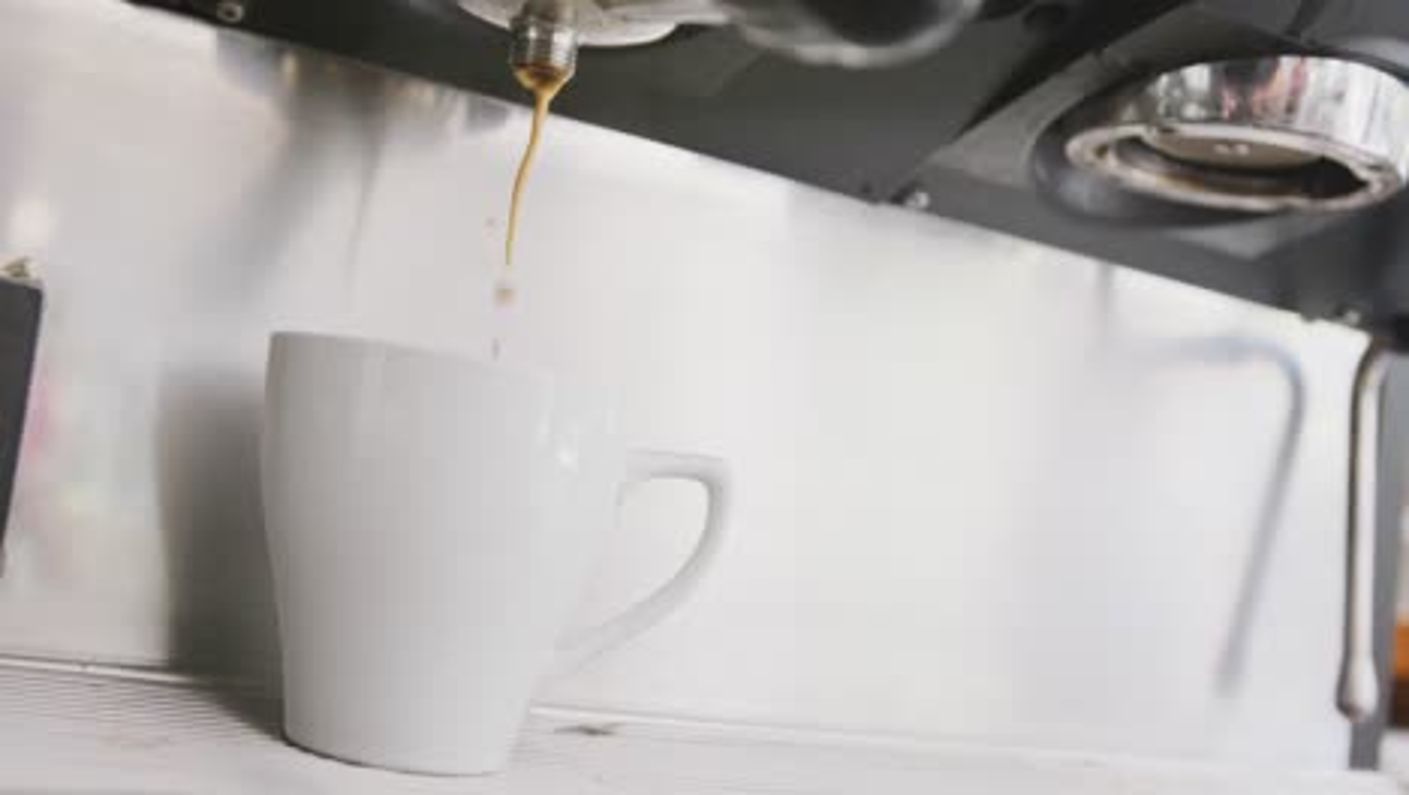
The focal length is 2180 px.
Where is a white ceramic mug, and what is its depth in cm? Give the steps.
Pixel: (438, 546)
Edges: (401, 769), (468, 365)
Apparent size = sqrt((468 - 401)**2 + (769 - 365)**2) = 410 px
Actual size ~ 9.2 cm
Depth = focal length * actual size / apparent size = 2180 * 9.2 / 410 = 48.9 cm
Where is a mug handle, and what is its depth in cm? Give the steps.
Pixel: (687, 570)
Edges: (561, 673), (712, 459)
Apparent size = sqrt((712 - 561)**2 + (673 - 459)**2) = 262 px
Actual size ~ 6.4 cm
Depth = focal length * actual size / apparent size = 2180 * 6.4 / 262 = 53.3 cm
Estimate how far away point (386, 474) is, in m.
0.482
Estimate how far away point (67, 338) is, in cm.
54.9
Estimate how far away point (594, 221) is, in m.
0.623
